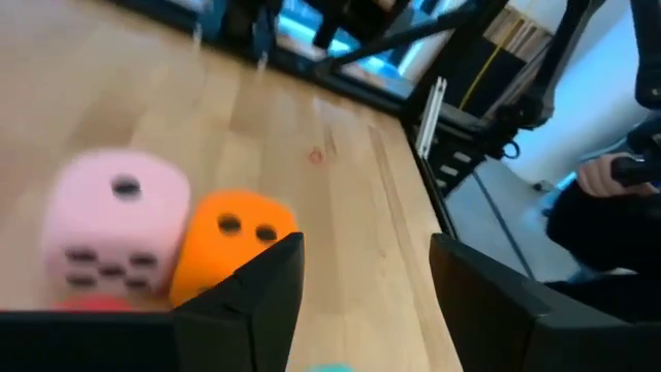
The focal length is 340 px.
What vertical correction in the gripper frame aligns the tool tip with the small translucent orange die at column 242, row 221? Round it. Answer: It's 2 inches down.
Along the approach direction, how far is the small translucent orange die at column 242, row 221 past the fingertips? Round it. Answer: Around 5 inches forward.
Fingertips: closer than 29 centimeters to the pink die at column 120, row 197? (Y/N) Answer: Y
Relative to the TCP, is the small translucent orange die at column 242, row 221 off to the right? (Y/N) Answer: N
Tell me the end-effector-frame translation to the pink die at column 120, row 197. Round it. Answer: Go 6 inches left, 1 inch down and 5 inches forward.
